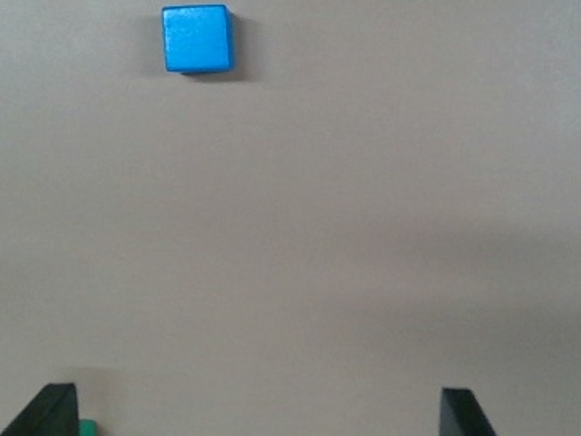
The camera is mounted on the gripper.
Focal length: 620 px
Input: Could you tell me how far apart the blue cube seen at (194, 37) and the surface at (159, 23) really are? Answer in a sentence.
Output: Measured in 3D, the distance from the blue cube seen at (194, 37) to the surface at (159, 23) is 6.1 cm.
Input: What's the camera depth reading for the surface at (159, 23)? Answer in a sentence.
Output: The range from the camera to the surface at (159, 23) is 51.5 cm.
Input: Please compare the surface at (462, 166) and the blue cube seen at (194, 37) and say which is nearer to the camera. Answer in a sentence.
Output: When the surface at (462, 166) and the blue cube seen at (194, 37) are compared by distance to the camera, the closer is the blue cube seen at (194, 37).
